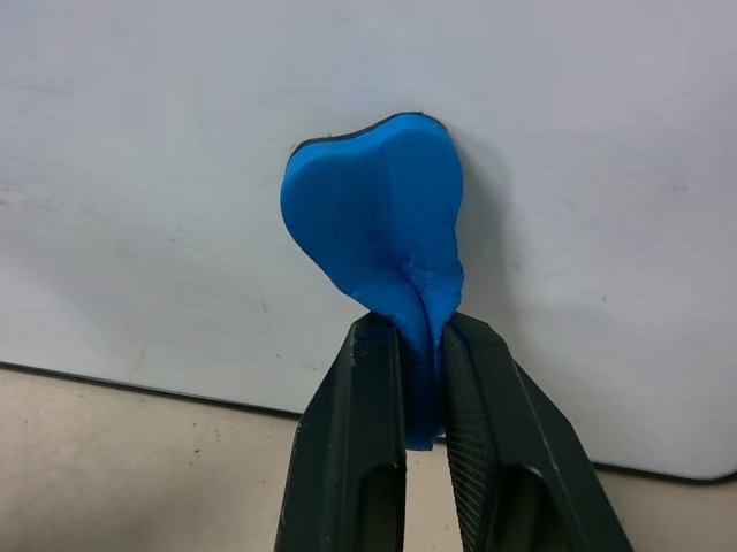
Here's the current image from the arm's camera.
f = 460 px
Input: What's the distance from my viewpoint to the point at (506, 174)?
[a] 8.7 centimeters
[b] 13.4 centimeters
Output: a
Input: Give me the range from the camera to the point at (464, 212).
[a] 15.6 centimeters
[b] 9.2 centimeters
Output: b
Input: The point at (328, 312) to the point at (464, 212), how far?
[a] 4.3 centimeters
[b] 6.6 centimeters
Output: a
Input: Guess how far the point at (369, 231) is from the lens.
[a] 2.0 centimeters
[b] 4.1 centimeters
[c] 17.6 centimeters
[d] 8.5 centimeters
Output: d
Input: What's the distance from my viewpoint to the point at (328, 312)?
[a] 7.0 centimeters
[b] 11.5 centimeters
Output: b
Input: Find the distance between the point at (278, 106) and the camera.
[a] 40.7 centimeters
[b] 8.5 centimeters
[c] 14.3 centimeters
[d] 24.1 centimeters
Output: b
